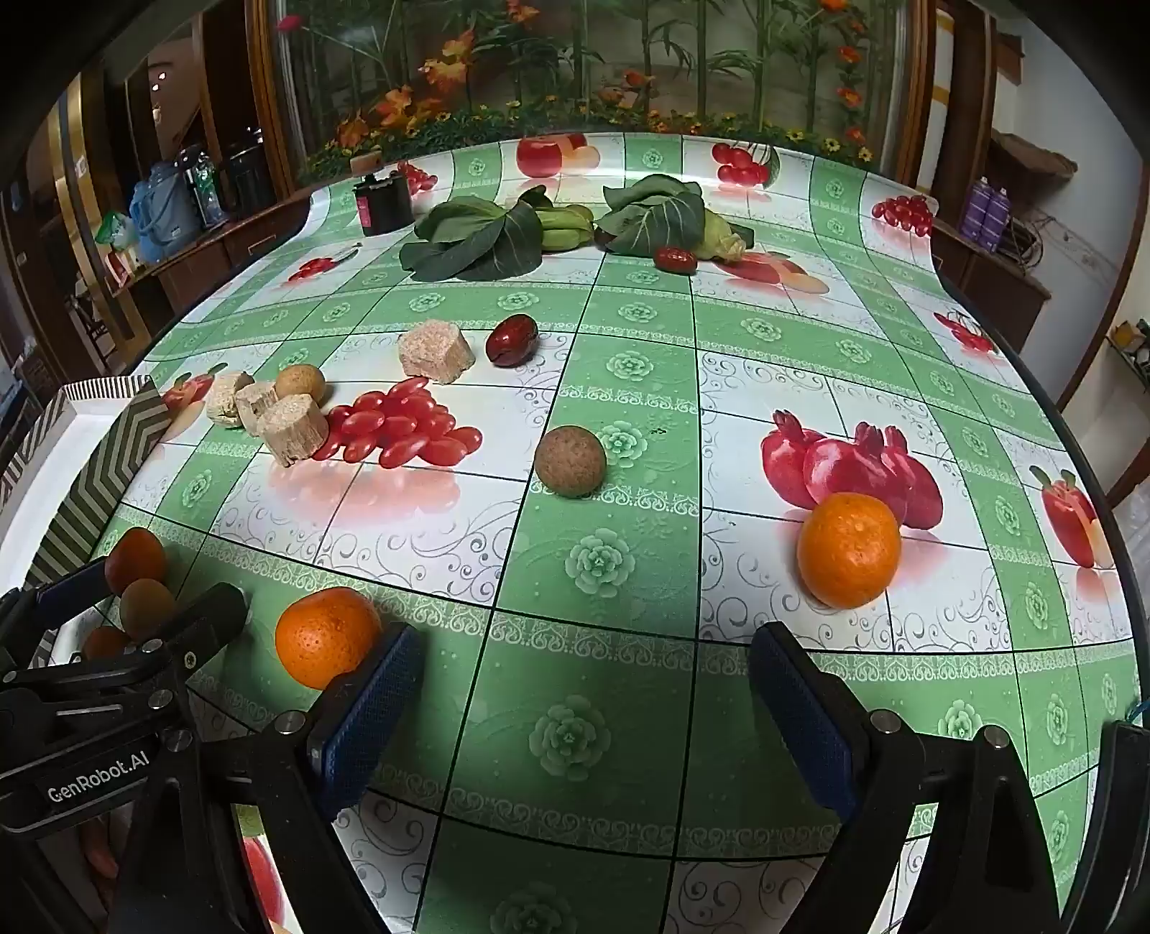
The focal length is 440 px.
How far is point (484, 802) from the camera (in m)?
0.092
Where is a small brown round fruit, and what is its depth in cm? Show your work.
Position in the image: (568, 455)
Opposite edges: (534, 461), (606, 461)
Size in the image = 606 - 534 = 72 px
Physical size ≈ 2.3 cm
Distance = focal length · physical size / size in the image = 440 · 2.3 / 72 = 14.1 cm
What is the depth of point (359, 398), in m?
0.184
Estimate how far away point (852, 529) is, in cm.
10.5
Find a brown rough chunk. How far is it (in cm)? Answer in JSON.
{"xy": [433, 351], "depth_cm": 17.7}
